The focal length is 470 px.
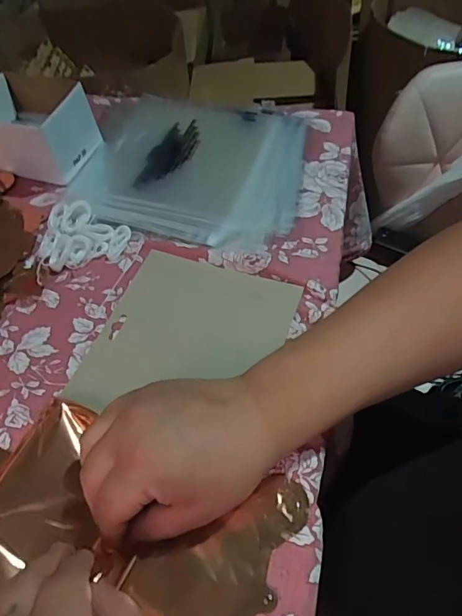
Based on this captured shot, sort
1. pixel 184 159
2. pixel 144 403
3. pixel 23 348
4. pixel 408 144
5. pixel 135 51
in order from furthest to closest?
pixel 135 51
pixel 408 144
pixel 184 159
pixel 23 348
pixel 144 403

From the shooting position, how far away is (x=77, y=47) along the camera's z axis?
147.7 centimetres

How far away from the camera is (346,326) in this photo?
1.050ft

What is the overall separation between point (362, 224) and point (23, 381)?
56.7 cm

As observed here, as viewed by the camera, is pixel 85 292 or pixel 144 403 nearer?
pixel 144 403

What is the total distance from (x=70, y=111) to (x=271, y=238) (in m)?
0.282

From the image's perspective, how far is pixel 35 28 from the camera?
1.436 m

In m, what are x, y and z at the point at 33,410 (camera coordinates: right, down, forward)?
(-0.166, 0.086, 0.392)

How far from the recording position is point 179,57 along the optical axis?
4.538 feet

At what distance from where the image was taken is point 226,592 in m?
0.312

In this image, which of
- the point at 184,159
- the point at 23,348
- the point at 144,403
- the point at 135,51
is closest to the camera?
the point at 144,403

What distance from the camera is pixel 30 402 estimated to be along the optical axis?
397 mm

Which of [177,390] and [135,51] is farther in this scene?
[135,51]

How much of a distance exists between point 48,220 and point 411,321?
1.298 feet

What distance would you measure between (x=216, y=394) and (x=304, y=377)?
5.9 centimetres

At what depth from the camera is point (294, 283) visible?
1.464 ft

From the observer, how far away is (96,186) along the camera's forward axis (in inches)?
20.98

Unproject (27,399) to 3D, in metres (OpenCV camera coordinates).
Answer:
(-0.174, 0.078, 0.398)

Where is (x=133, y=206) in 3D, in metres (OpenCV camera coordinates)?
(-0.107, -0.111, 0.509)

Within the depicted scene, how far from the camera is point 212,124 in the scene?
1.917ft

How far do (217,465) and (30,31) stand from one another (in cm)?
160.0

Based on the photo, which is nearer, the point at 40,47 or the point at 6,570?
the point at 6,570

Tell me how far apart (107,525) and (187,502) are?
0.053m
